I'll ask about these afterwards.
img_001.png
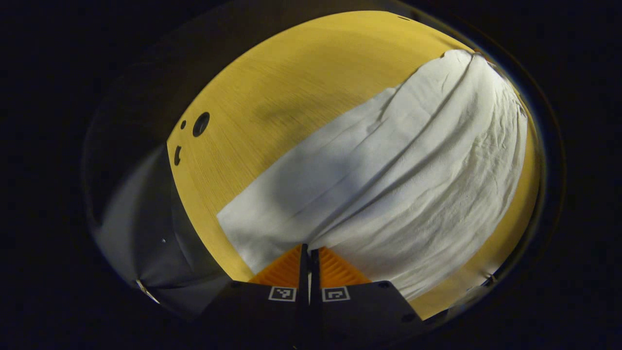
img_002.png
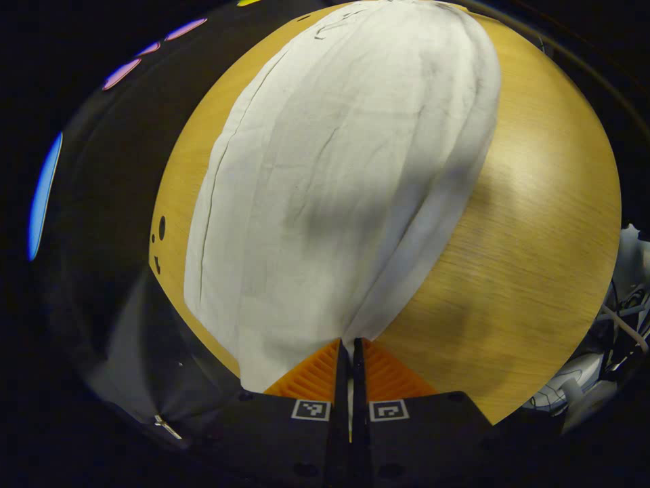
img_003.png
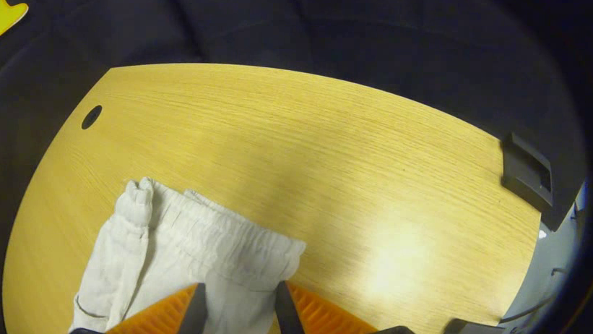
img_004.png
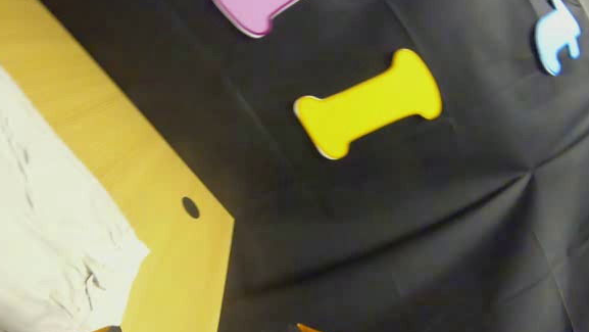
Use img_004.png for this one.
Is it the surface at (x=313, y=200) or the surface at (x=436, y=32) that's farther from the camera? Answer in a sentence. The surface at (x=313, y=200), it's more distant.
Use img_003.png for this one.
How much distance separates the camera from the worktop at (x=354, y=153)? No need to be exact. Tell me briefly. Looks like 18 centimeters.
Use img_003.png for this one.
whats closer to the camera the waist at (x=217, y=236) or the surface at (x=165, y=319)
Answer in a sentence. It looks like the surface at (x=165, y=319) is nearer.
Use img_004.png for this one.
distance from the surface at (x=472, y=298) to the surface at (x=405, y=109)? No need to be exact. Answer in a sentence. It comes to 57 centimeters.
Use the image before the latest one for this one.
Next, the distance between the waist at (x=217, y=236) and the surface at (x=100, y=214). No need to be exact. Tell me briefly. 17 centimeters
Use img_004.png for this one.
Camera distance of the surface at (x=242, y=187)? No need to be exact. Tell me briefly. 86 centimeters or so.
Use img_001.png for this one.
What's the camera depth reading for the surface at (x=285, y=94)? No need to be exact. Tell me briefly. 18 centimeters, roughly.
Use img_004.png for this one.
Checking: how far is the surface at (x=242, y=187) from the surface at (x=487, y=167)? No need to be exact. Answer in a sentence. My estimate is 69 centimeters.
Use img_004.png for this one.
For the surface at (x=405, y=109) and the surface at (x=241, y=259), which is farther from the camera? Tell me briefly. Looks like the surface at (x=241, y=259).
